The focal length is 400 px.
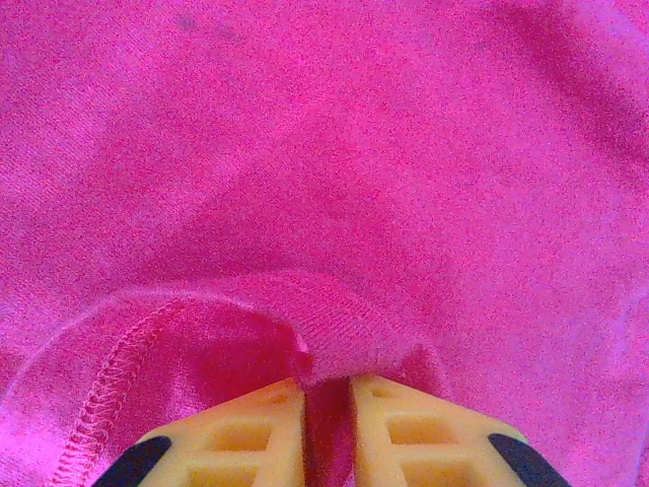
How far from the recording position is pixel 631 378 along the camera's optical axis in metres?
0.148

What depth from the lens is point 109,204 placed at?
0.093 meters

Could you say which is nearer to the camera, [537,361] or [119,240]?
[119,240]

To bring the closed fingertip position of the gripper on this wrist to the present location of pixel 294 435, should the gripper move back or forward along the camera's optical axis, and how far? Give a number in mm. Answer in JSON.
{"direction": "back", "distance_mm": 27}

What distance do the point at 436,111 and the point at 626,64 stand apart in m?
0.069

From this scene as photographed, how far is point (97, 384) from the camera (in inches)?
3.49

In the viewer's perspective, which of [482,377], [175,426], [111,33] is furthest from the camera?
[482,377]

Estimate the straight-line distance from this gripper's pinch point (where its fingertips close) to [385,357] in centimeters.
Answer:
1.8

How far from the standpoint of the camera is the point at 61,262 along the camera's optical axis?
0.290 feet

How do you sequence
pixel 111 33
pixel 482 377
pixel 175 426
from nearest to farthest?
1. pixel 175 426
2. pixel 111 33
3. pixel 482 377

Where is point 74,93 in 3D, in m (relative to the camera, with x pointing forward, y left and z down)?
(0.091, 0.058, -0.035)

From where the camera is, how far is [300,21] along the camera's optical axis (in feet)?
0.345

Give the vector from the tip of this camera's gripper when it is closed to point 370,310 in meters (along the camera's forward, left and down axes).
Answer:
(0.016, -0.011, -0.017)

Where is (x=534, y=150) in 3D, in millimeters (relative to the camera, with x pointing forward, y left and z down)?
(131, -69, -31)

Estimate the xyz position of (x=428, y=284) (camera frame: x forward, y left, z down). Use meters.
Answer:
(0.120, -0.031, 0.012)

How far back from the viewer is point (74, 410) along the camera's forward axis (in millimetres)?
88

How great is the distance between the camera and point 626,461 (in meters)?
0.151

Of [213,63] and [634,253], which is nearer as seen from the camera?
[213,63]

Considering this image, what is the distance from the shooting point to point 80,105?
0.091 meters

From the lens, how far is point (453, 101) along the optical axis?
12.0cm

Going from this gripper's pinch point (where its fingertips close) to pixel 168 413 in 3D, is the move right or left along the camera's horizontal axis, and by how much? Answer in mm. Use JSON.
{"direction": "left", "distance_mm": 39}

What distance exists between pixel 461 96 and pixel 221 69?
0.234ft

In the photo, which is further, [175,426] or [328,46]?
[328,46]

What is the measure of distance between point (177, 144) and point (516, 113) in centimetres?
10.4

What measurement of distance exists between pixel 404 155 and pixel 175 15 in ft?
0.230

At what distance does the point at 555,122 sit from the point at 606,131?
0.021m
